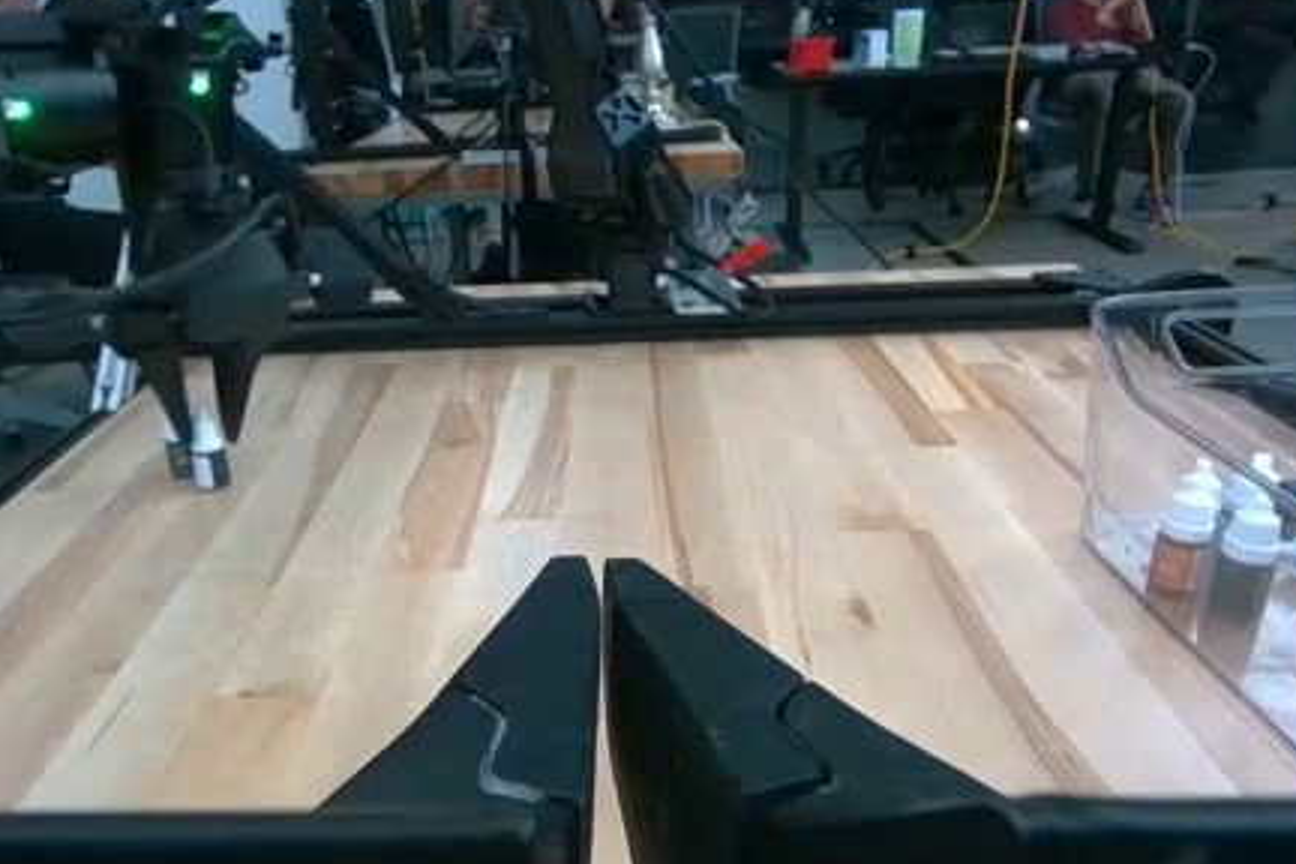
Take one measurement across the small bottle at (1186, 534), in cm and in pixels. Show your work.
True size ≈ 4.7 cm
Opposite edges: (1166, 596), (1202, 488)
Size in the image = √((1202 - 1166)² + (596 - 488)²) = 114 px
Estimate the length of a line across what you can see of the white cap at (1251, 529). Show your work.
True size ≈ 2.8 cm
Opposite edges: (1251, 490), (1251, 565)
Size in the image = 565 - 490 = 75 px
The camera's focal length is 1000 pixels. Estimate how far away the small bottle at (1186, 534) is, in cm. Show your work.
Distance from the camera = focal length · true size / size in the image = 1000 · 4.7 / 114 = 41.2 cm
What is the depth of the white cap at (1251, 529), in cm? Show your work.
Distance from the camera = focal length · true size / size in the image = 1000 · 2.8 / 75 = 37.3 cm
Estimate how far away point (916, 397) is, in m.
0.620
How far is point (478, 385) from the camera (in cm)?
68.8
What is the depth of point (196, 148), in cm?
46.1
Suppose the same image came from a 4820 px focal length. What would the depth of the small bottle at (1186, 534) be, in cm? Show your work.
Distance from the camera = focal length · true size / size in the image = 4820 · 4.7 / 114 = 198.7 cm
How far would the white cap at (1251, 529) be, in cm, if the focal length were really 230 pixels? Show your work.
Distance from the camera = focal length · true size / size in the image = 230 · 2.8 / 75 = 8.6 cm
